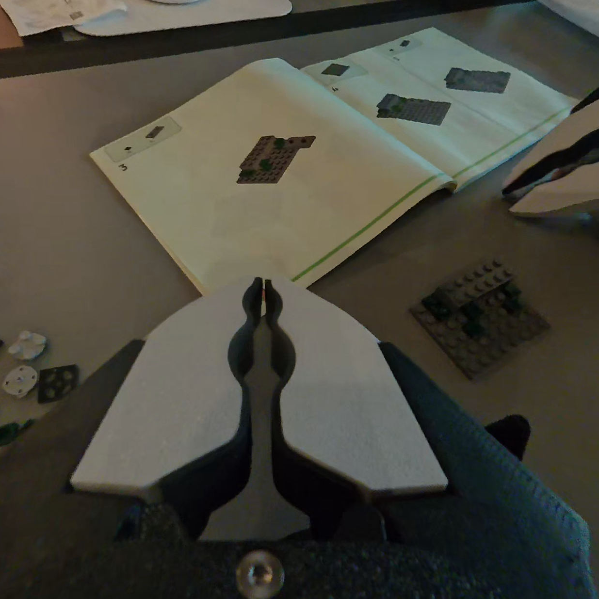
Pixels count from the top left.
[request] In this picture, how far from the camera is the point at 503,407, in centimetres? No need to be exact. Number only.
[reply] 20
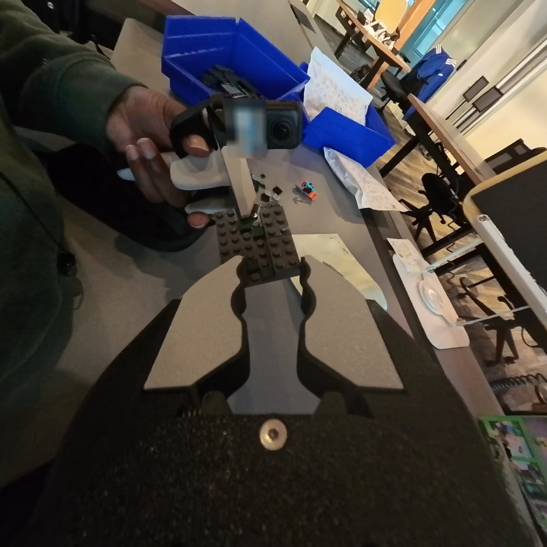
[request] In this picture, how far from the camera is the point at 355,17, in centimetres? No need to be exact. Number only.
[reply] 257
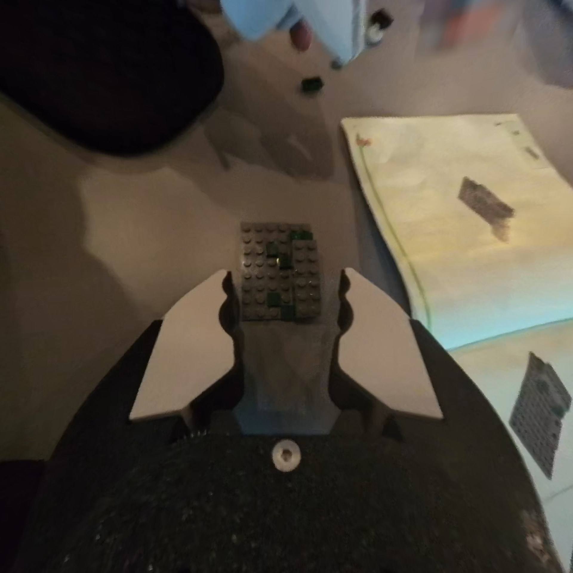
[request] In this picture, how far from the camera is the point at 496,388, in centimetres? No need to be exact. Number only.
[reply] 16
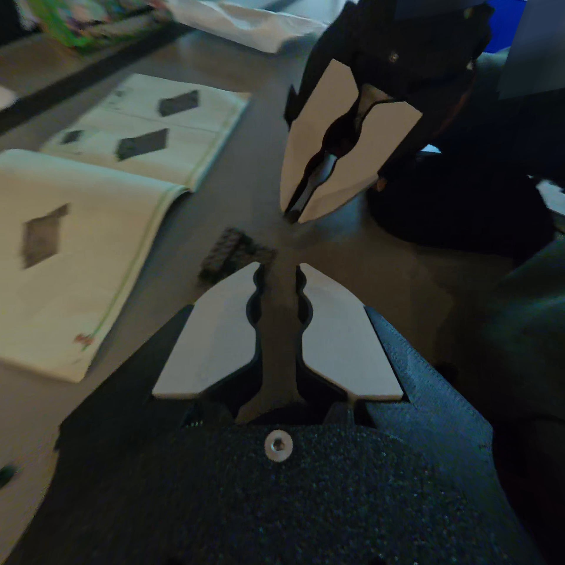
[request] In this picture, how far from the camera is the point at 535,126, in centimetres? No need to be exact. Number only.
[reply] 22
